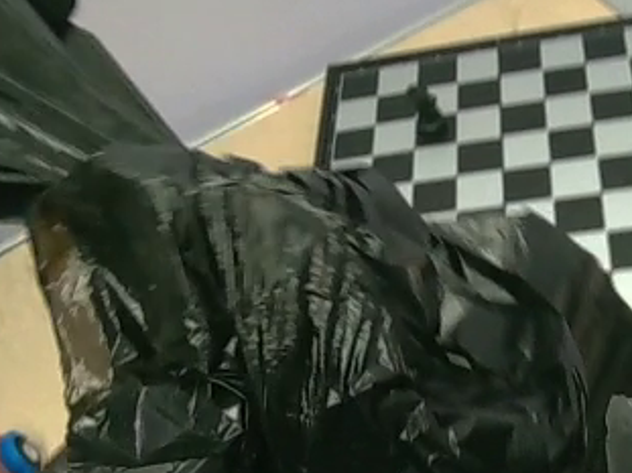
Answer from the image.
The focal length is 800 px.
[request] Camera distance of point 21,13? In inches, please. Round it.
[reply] 6
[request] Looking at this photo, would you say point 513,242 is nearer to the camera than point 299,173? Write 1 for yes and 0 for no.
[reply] 0
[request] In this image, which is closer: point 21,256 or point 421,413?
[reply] point 421,413
